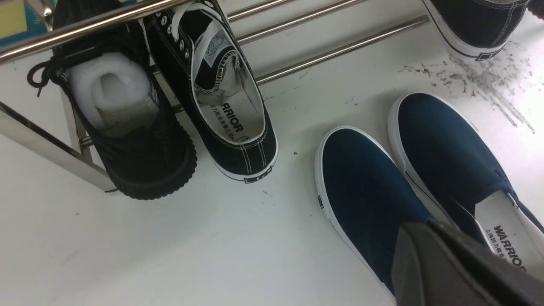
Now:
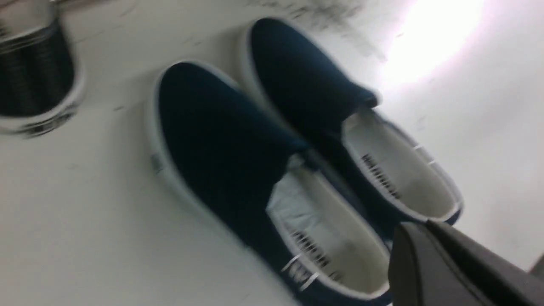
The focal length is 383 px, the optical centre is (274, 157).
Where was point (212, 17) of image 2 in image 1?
[372, 80]
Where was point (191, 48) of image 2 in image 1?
[350, 108]
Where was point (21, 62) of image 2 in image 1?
[250, 153]
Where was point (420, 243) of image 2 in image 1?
on the gripper
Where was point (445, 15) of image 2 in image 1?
out of view
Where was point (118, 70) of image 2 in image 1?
[293, 124]
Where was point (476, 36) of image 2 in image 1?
out of view
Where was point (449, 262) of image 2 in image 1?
on the gripper
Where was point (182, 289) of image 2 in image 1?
out of view
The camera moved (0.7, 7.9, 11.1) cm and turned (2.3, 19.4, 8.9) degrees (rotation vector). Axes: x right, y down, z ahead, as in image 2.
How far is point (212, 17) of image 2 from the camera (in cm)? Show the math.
Same point in image 1: (372, 80)
Lens distortion: small
Corrected for the turn = (372, 80) rotated by (-2.3, -19.4, -8.9) degrees = (229, 94)
Shift in y = 94 - 17 = 77 px
Pixels from centre = 94 - 157 = -63 px
Depth = (focal length * move down - pixels from centre * move ahead) / shift = (383 * 7.9 - (-63) * 11.1) / 77 = (3025.7 - (-699.3)) / 77 = 3725 / 77 = 48.4 cm
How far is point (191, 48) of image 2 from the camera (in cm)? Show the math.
Same point in image 1: (350, 108)
Lens distortion: small
Corrected for the turn = (350, 108) rotated by (-2.3, -19.4, -8.9) degrees = (212, 123)
Shift in y = 123 - 48 = 75 px
Pixels from centre = 123 - 157 = -34 px
Depth = (focal length * move down - pixels from centre * move ahead) / shift = (383 * 7.9 - (-34) * 11.1) / 75 = (3025.7 - (-377.4)) / 75 = 3403.1 / 75 = 45.4 cm
